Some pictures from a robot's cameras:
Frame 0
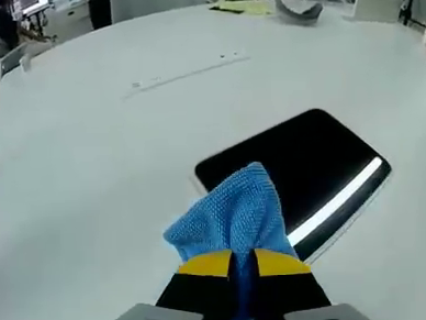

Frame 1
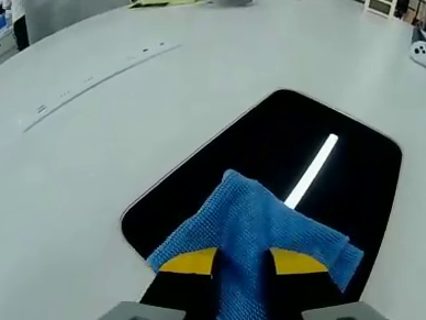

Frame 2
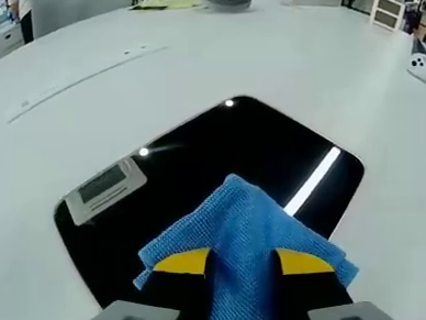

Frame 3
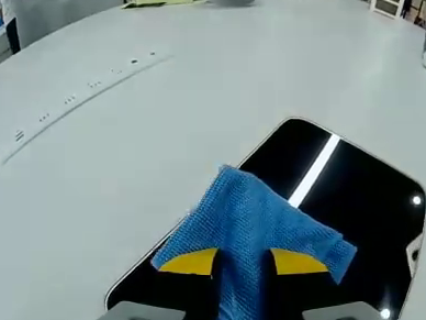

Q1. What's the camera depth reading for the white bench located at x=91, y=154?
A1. 204 millimetres.

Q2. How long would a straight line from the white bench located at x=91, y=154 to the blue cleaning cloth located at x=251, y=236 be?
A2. 166 millimetres.

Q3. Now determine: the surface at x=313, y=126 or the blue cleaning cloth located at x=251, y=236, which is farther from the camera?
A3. The surface at x=313, y=126.

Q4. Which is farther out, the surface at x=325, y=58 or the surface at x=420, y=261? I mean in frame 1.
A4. The surface at x=325, y=58.

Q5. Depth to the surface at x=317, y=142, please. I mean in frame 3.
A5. 195 millimetres.

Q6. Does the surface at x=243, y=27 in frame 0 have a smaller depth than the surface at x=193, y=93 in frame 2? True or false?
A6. False.

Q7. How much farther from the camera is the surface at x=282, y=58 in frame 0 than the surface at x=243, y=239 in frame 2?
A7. 350 millimetres.

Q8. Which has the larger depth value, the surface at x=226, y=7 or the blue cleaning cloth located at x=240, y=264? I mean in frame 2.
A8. The surface at x=226, y=7.

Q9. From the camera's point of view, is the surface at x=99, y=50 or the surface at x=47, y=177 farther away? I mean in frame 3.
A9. The surface at x=99, y=50.

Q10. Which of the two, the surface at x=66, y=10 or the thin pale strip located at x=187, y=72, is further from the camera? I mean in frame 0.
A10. The surface at x=66, y=10.

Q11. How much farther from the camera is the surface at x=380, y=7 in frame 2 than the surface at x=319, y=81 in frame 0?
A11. 390 millimetres.

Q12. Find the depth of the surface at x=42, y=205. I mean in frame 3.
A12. 166 millimetres.

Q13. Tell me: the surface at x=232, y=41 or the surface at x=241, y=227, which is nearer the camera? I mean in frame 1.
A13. The surface at x=241, y=227.

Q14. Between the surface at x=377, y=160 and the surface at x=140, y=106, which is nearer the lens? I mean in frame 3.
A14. The surface at x=377, y=160.

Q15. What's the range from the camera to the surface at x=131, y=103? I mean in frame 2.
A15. 259 millimetres.

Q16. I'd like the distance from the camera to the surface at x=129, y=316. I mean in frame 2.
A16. 59 millimetres.

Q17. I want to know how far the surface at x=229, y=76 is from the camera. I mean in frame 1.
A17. 290 millimetres.

